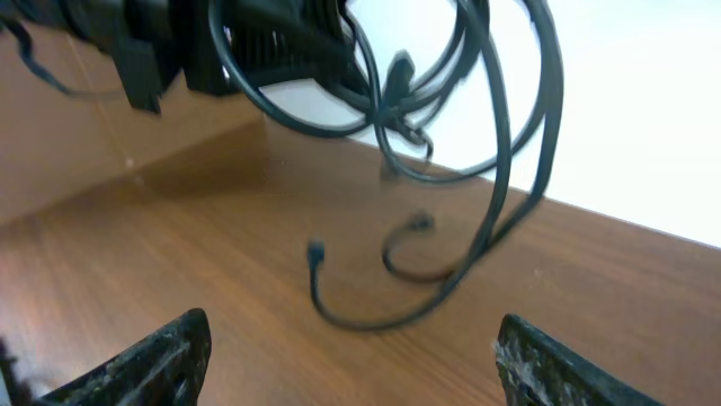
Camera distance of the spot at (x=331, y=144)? Close to 36.6 inches.
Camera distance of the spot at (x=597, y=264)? Close to 20.6 inches.
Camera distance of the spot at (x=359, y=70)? Close to 7.9 inches.
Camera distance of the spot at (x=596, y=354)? Close to 16.2 inches.
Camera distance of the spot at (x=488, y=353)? Close to 16.7 inches.
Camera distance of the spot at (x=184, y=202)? Close to 29.9 inches.
